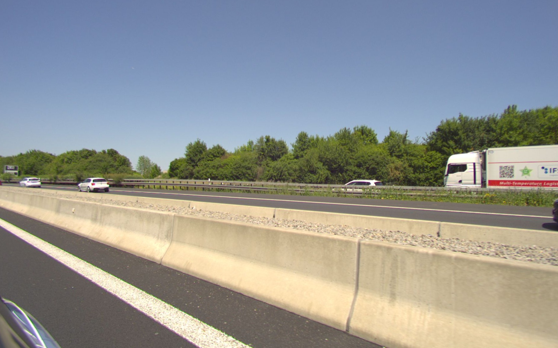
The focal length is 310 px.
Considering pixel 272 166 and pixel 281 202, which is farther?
pixel 272 166

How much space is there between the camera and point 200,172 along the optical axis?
72288 millimetres

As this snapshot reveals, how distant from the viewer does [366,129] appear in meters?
63.8

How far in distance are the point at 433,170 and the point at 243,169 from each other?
35.6 m

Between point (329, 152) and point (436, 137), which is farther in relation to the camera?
point (329, 152)

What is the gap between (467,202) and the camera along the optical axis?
17160mm

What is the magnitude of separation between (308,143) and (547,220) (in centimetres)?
5281

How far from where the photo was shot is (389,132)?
64.7 metres

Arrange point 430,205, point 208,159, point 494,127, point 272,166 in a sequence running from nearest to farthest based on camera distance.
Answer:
point 430,205 → point 494,127 → point 272,166 → point 208,159

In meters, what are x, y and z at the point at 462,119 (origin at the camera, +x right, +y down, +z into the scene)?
(28.63, -8.29, 48.46)

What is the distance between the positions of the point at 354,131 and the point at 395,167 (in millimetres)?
18196

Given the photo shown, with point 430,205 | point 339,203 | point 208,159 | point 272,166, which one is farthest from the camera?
point 208,159

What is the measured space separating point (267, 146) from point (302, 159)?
9.49 metres

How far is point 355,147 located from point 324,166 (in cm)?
621

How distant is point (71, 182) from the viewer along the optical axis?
5550 centimetres

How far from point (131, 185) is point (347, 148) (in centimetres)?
3586

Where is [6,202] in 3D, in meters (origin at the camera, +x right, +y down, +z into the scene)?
(-13.48, 1.38, 15.51)

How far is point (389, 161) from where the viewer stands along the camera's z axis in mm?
50162

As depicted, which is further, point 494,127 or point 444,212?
point 494,127

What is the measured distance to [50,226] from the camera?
9.51 m

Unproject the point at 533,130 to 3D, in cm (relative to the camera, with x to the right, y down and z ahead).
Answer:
(3391, -565, 4150)

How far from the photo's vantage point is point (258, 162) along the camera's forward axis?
214ft

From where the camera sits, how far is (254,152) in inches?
2602
